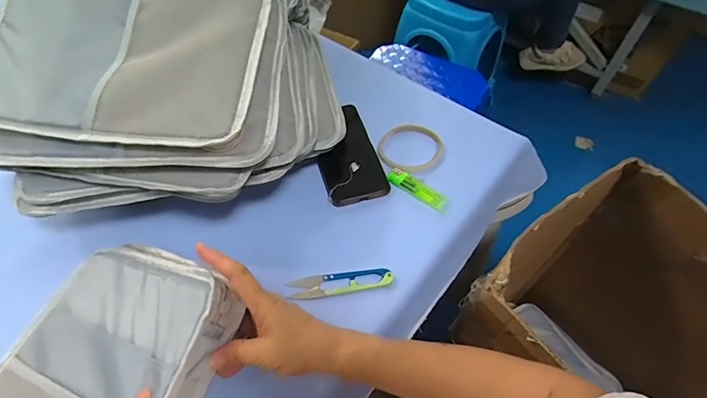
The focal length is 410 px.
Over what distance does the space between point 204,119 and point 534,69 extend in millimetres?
1542

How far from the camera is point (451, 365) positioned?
356mm

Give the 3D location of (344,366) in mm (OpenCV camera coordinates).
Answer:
(-8, 141, 343)

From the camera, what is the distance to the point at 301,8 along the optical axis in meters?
0.64

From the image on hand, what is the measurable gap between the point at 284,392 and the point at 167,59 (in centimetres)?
36.2

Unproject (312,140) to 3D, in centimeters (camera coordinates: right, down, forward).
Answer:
(-5.0, -7.0, 50.5)

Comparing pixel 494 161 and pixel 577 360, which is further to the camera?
pixel 577 360

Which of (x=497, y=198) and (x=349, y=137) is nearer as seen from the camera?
(x=349, y=137)

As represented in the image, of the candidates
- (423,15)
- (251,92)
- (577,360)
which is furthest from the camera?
(423,15)

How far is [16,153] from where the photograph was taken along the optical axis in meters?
0.40

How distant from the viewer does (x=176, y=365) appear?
1.076ft

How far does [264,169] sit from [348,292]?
16.5 centimetres

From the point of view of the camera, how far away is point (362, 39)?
190.6cm

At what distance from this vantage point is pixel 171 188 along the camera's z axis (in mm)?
424

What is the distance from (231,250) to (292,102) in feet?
0.64

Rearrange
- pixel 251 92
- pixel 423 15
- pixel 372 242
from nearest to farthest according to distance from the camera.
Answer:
pixel 251 92, pixel 372 242, pixel 423 15

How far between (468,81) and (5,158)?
34.56 inches

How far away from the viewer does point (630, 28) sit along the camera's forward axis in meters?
1.53

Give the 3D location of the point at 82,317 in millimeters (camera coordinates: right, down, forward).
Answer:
(-273, 120, 401)

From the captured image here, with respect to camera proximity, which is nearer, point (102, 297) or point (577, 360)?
point (102, 297)

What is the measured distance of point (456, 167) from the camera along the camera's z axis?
2.421 ft

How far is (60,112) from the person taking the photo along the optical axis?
0.39 metres

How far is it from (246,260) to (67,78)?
0.874ft
